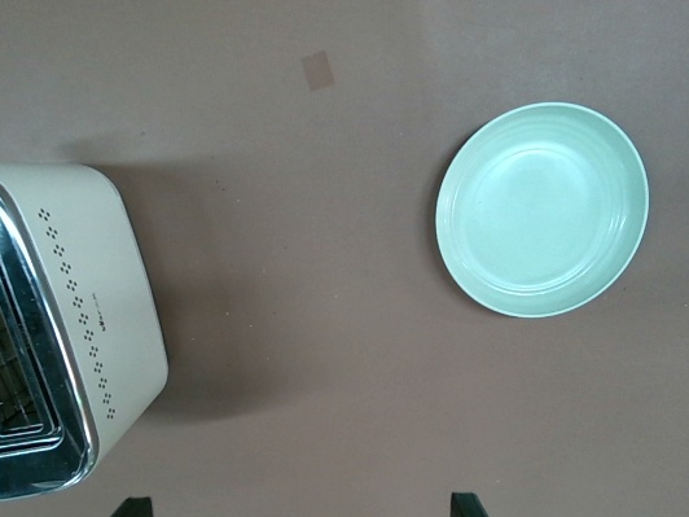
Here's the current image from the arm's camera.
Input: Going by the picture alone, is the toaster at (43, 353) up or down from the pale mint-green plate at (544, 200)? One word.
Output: down
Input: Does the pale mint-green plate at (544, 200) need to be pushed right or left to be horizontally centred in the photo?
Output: left
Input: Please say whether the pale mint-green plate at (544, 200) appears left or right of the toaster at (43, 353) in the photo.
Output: right
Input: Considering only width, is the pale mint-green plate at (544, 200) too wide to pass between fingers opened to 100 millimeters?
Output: yes
